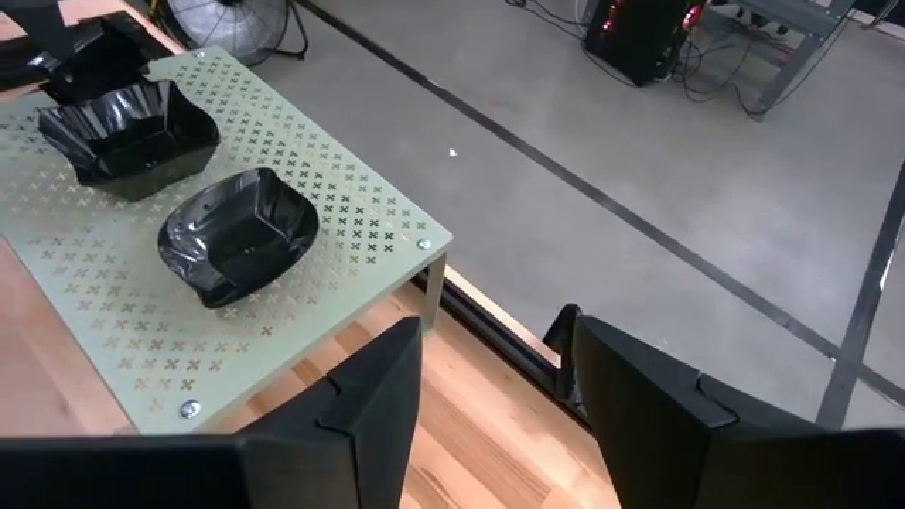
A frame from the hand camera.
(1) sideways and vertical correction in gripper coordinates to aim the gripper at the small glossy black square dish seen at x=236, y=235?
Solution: Shift 15.8 centimetres to the left and 3.7 centimetres down.
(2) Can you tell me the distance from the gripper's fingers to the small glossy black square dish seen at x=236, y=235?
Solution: 24.8 centimetres away.
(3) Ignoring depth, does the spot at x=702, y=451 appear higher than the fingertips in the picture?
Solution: No.
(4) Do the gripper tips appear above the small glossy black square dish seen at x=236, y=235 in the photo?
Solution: No.
